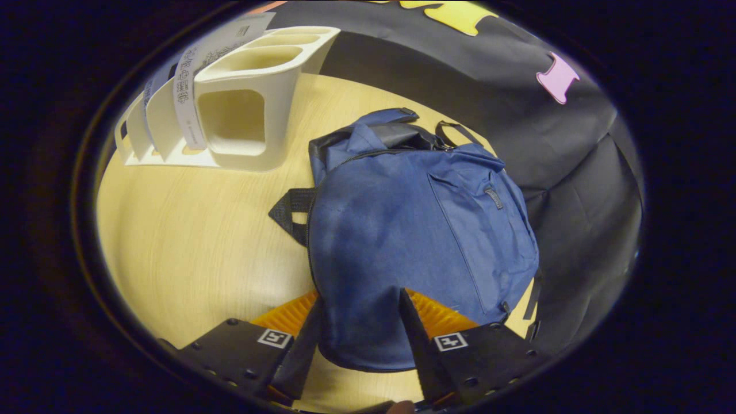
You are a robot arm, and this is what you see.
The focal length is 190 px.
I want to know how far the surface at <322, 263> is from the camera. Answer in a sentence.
Seen from the camera, the surface at <322, 263> lies at a depth of 15.5 cm.
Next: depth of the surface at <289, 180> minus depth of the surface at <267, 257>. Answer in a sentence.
From the viewpoint, the surface at <289, 180> is farther than the surface at <267, 257> by approximately 4.5 cm.
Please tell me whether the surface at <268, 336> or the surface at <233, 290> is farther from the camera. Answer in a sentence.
Depth comparison of the surface at <268, 336> and the surface at <233, 290>: the farther is the surface at <233, 290>.
